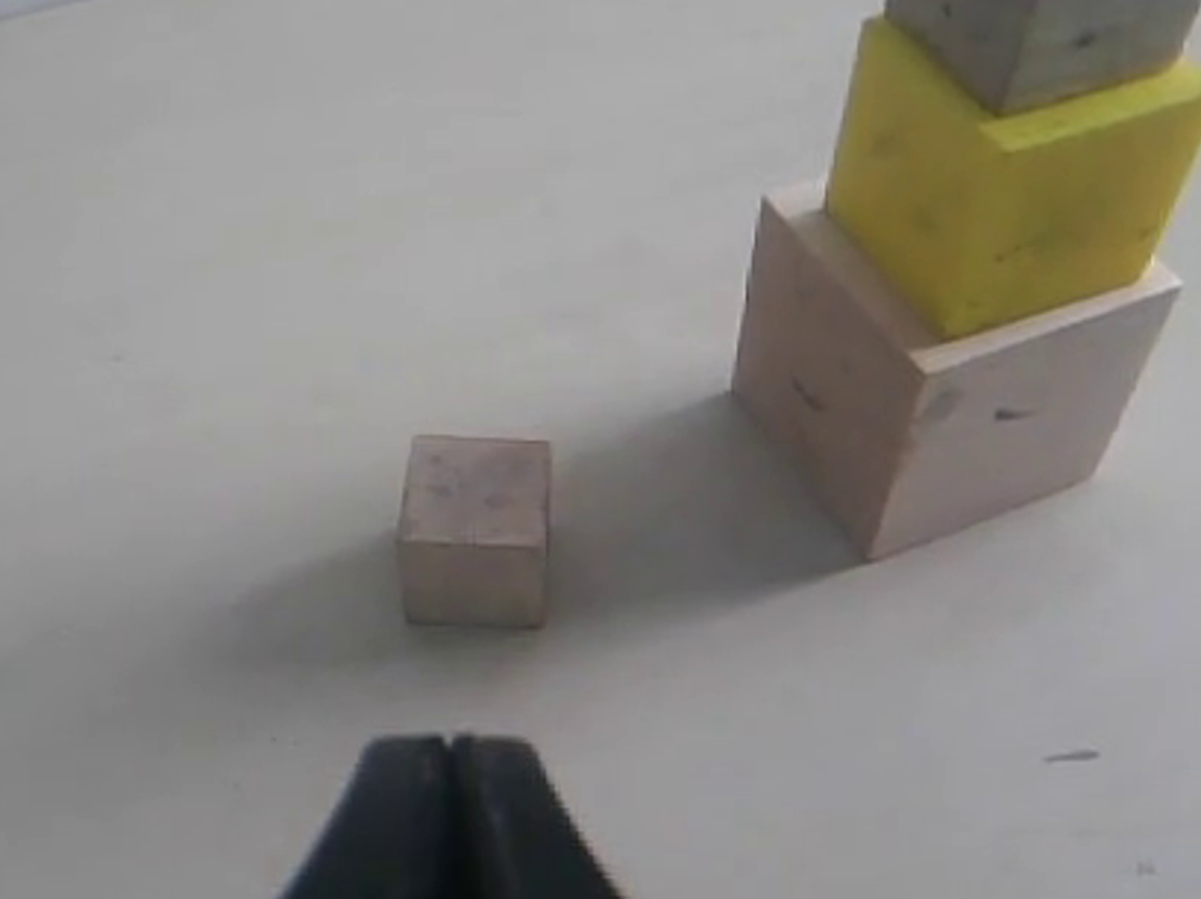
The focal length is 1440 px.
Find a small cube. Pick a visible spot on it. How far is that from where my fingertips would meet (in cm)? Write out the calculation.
Where the fingertips would meet: at (467, 845), depth ~ 12.0 cm
Small cube: at (474, 503), depth ~ 39.4 cm
Forward = object depth - fingertip depth = 39.4 - 12.0 = 27.4 cm
Right of the fingertips ~ 0.6 cm
Down from the fingertips ~ -2.0 cm
Total distance = sqrt(forward**2 + right**2 + down**2) = sqrt(27.4**2 + 0.6**2 + (-2.0)**2) = 27.5 cm
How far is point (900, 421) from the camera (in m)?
0.381
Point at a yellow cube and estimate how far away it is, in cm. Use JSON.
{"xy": [996, 218], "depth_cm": 34.2}
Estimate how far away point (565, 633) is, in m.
0.412
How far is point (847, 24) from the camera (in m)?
0.608
